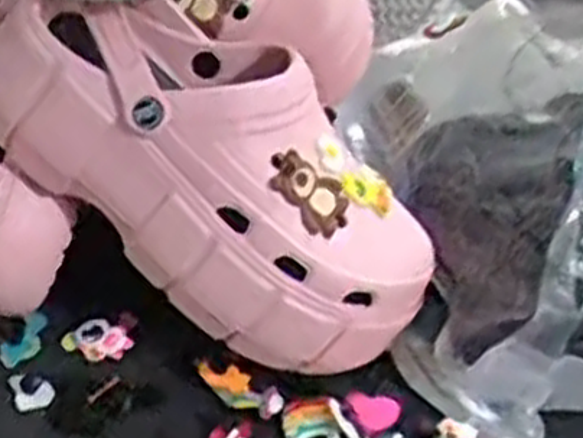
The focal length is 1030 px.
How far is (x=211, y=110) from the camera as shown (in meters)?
0.49

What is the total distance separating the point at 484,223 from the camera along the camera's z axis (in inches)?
21.81

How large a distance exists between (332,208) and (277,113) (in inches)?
2.14

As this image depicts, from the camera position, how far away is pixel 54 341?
1.846 ft

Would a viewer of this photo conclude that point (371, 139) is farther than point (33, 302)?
Yes

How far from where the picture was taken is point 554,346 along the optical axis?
0.52m

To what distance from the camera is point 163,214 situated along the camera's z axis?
19.92 inches

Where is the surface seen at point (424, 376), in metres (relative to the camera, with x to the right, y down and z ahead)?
(0.069, 0.082, 0.553)

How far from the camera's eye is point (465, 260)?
0.55 meters

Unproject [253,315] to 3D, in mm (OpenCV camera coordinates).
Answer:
(-19, 48, 512)

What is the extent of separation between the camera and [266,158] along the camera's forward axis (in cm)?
50.6

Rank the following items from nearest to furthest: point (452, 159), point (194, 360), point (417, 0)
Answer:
point (194, 360)
point (452, 159)
point (417, 0)

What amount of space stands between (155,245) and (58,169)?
0.06 meters

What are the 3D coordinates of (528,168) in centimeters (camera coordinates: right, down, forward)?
(12.7, -2.8, 56.8)

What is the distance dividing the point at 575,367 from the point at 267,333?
153 millimetres

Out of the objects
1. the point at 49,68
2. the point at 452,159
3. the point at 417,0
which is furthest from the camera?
the point at 417,0

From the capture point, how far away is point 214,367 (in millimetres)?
542

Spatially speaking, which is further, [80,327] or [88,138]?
[80,327]

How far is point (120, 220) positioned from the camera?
51.7cm

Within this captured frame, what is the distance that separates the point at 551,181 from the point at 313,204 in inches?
5.15

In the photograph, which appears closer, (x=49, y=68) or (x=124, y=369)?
(x=49, y=68)

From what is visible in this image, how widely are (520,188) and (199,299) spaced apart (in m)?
0.18

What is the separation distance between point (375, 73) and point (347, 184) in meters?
0.15
